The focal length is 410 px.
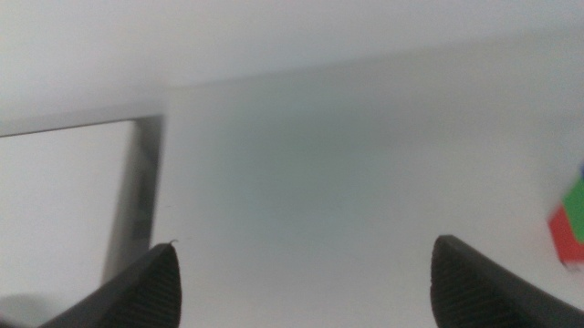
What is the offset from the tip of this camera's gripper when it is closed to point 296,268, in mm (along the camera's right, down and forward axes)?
(-4, 94, 374)

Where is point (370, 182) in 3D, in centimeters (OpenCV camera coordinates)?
(9.8, 2.2, 54.8)

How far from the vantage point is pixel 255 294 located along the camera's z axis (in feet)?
1.585

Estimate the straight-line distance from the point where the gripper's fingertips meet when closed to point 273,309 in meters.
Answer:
0.377

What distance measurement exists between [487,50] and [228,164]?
0.444m

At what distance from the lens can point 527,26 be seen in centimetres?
64.4

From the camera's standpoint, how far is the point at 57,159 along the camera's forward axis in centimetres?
65.3

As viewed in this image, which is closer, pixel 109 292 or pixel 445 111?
pixel 109 292

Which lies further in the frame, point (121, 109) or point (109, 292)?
point (121, 109)

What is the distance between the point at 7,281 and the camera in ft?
1.768

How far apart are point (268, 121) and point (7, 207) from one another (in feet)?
1.333

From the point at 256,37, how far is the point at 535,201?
1.469 feet

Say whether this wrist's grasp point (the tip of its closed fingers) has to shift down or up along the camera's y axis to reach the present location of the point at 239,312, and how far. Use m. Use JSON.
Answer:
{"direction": "down", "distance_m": 0.139}

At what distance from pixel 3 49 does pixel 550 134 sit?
810 millimetres

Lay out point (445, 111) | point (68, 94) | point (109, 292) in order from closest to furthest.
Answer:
point (109, 292), point (445, 111), point (68, 94)

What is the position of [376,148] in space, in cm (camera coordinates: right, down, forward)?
(11.2, -2.4, 57.9)

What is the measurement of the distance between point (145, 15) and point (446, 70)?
0.461m

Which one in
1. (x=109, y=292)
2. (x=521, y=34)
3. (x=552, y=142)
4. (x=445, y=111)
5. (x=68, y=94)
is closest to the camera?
(x=109, y=292)

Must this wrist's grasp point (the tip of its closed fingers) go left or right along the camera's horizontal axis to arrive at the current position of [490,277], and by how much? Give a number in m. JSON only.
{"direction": "right", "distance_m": 0.038}

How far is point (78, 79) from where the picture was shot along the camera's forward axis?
696 millimetres

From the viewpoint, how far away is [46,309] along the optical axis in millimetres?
507

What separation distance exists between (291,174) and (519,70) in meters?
0.379

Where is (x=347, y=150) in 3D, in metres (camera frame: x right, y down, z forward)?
(0.072, -0.022, 0.585)

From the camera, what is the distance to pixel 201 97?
694 mm

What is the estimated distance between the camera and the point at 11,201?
61.8 cm

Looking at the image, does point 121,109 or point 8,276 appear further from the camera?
point 121,109

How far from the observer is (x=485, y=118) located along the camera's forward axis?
0.581 m
